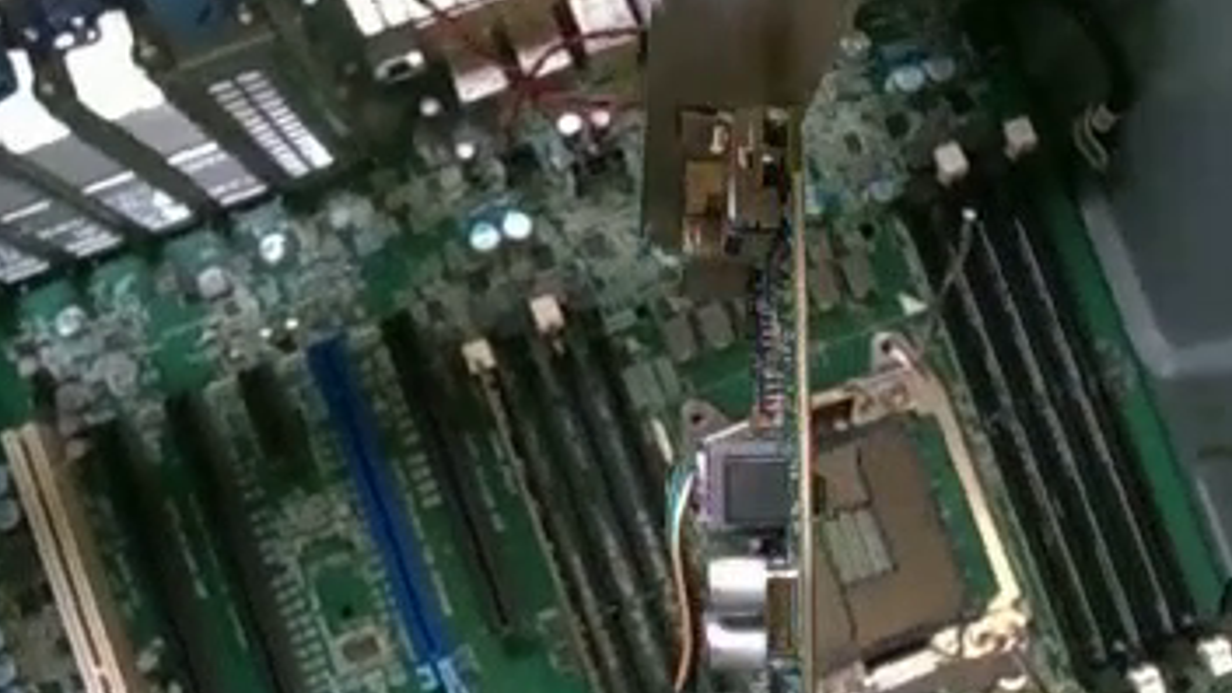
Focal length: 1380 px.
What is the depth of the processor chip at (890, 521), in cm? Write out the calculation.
Real size ≈ 6.3 cm
Edge pixels: (890, 421), (890, 656)
Size in pixels = 656 - 421 = 235 px
Distance = focal length × real size / size in pixels = 1380 × 6.3 / 235 = 37.0 cm
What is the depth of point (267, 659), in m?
0.36
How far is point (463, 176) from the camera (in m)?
0.38
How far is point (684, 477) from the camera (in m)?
0.37
